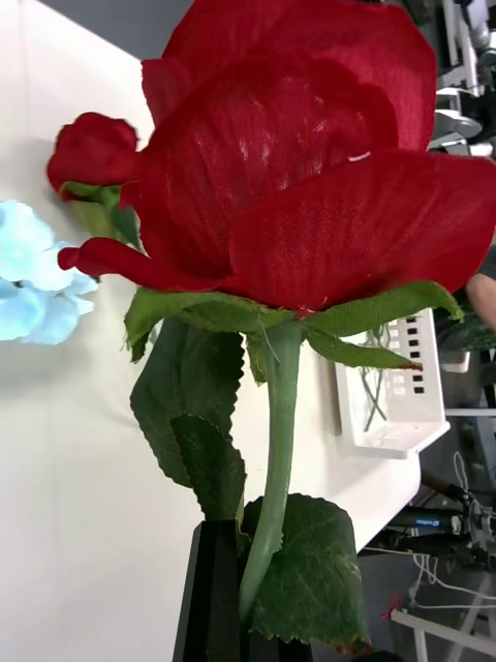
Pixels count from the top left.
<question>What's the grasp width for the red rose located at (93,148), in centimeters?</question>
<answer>7.1</answer>
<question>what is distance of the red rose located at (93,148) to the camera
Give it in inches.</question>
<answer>13.4</answer>
